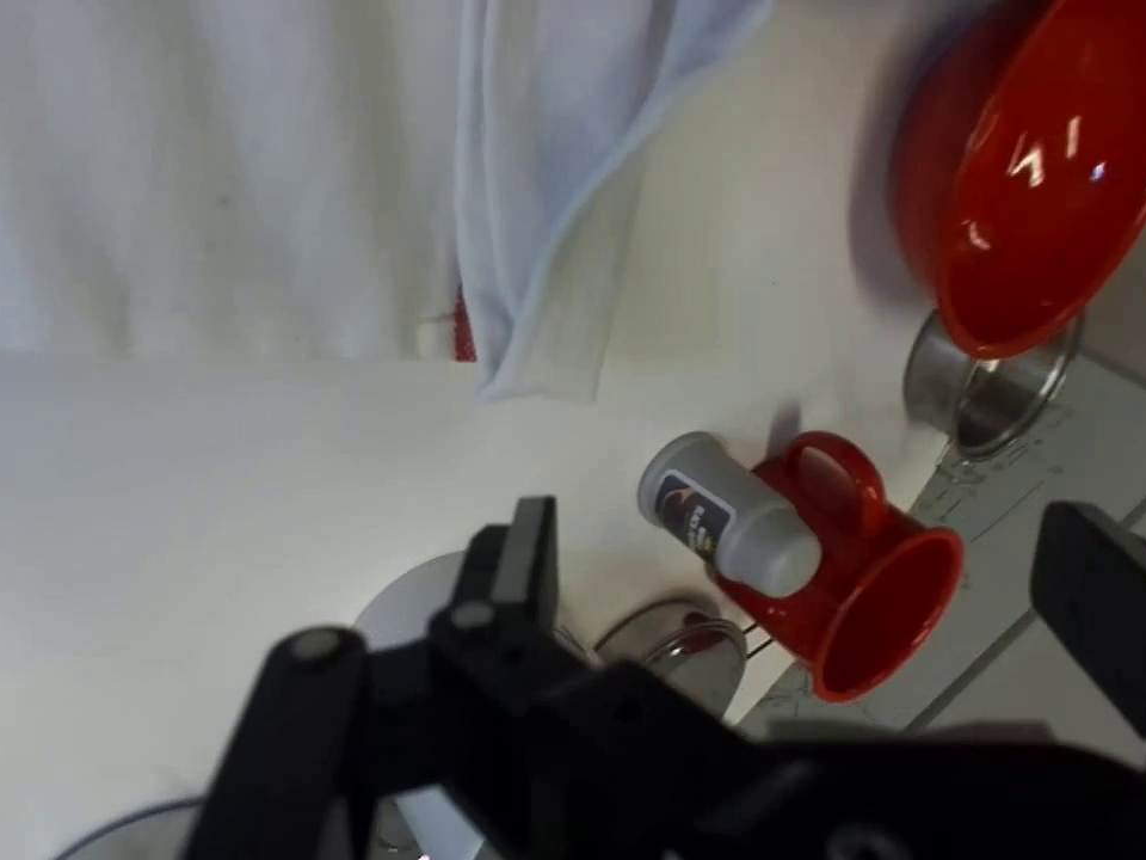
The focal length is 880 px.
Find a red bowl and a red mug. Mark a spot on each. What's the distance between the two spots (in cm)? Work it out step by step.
Red bowl: pixel (1048, 117), depth ≈ 39.2 cm
Red mug: pixel (873, 571), depth ≈ 36.9 cm
Offset in the image plane ≈ 21.7 cm
Depth offset = 39.2 − 36.9 = 2.3 cm
Distance = √(offset in the image plane² + depth offset²) = √(21.7² + 2.3²) = 21.8 cm
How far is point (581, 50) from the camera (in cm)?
24.5
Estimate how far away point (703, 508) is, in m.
0.344
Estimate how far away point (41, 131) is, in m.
0.180
